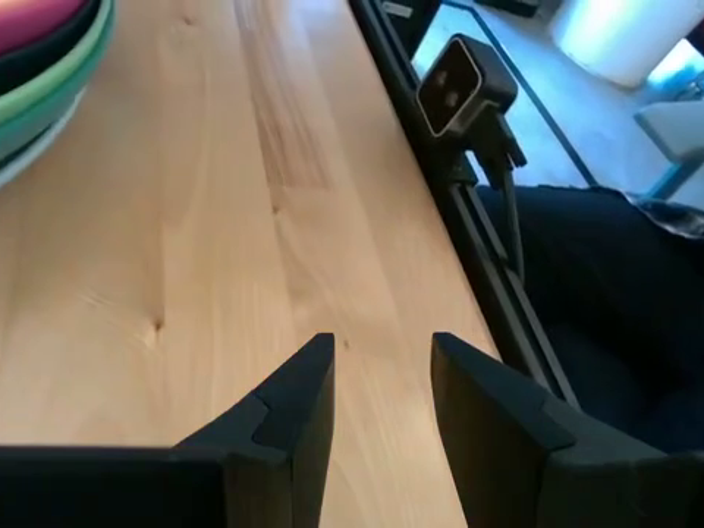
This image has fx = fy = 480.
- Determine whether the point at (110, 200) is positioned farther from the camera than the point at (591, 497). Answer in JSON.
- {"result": true}
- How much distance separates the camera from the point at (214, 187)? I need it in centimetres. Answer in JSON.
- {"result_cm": 21.5}
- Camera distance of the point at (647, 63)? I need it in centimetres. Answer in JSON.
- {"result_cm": 280.7}
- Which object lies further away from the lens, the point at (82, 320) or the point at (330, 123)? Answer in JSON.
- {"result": "point at (330, 123)"}
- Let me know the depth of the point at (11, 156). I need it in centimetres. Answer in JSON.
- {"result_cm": 15.7}
